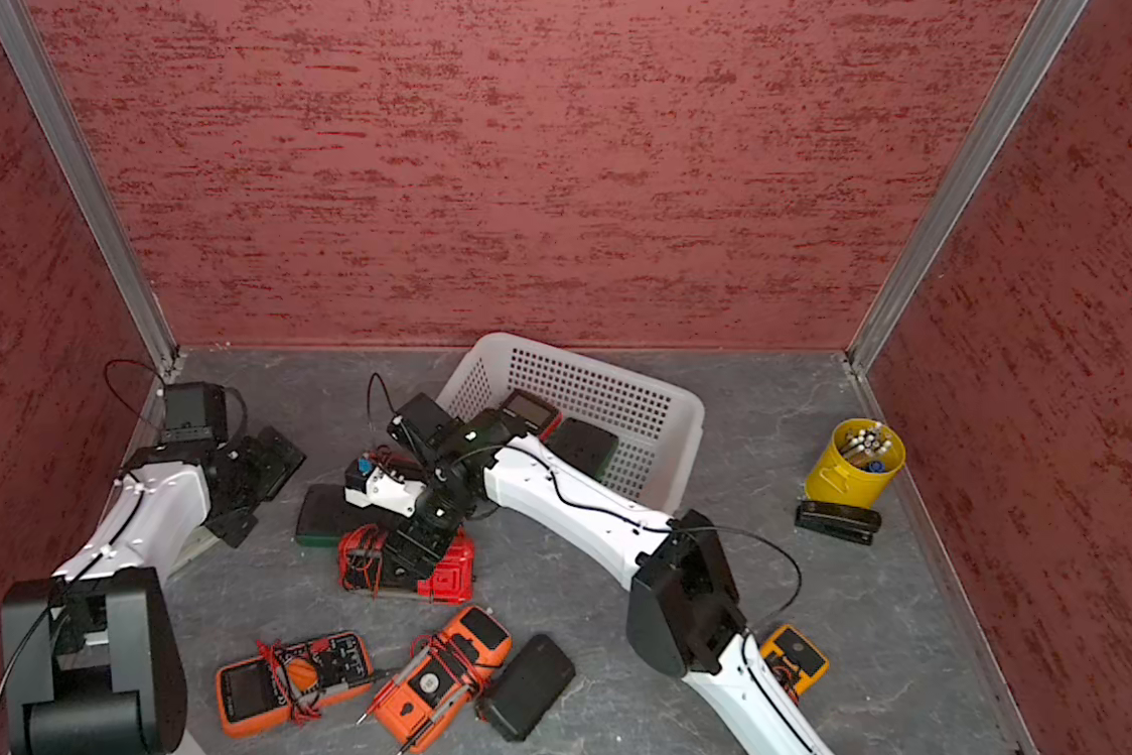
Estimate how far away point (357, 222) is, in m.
1.071
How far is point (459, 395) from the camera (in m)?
1.061
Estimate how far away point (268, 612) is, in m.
0.943
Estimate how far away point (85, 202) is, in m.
1.014
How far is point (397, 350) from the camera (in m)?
1.253
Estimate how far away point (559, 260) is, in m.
1.126
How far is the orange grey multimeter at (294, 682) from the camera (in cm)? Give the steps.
Opposite edges: (217, 704), (372, 661)
Actual size ≈ 17.7 cm
Apparent size = √((372 − 217)² + (704 − 661)²) = 161 px
Focal length ≈ 730 px
Distance from the camera = focal length × actual size / apparent size = 730 × 17.7 / 161 = 80.3 cm
